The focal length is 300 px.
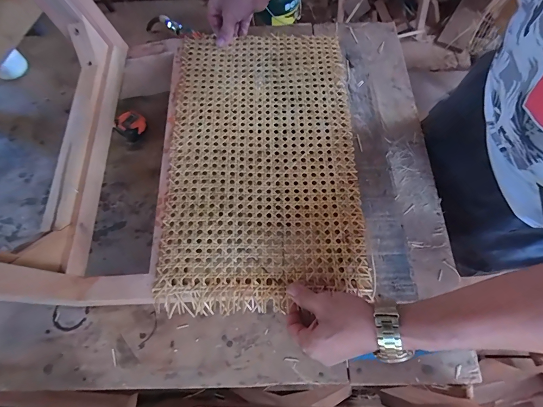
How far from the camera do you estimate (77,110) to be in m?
0.476

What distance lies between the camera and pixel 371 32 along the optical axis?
755 mm

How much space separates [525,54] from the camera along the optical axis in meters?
0.293

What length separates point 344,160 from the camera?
48.6 cm

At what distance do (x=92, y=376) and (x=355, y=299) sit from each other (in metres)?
0.432

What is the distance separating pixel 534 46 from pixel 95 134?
561 mm

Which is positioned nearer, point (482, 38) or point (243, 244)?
point (243, 244)

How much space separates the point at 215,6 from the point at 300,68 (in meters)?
0.187

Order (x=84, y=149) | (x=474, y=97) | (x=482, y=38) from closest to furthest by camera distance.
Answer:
(x=84, y=149) → (x=474, y=97) → (x=482, y=38)

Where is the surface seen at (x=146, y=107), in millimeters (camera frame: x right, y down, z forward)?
(-266, -205, 650)

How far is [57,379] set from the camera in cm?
47.8

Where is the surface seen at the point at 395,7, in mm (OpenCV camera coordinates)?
(758, -1204, 1871)

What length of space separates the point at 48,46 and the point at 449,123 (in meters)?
0.873

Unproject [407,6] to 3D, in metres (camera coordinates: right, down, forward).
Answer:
(0.821, -1.191, 1.840)

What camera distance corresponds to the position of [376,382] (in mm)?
472

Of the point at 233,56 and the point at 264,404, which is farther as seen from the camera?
the point at 264,404

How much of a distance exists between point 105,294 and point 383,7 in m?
2.203

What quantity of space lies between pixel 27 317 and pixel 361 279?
541 mm

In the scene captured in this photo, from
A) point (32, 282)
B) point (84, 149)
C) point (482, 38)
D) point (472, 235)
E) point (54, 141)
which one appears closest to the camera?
point (32, 282)

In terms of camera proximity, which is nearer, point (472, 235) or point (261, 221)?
point (261, 221)

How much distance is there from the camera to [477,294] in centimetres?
31.4

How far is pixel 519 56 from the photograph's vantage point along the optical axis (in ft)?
1.004

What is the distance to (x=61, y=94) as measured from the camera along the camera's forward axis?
2.239ft
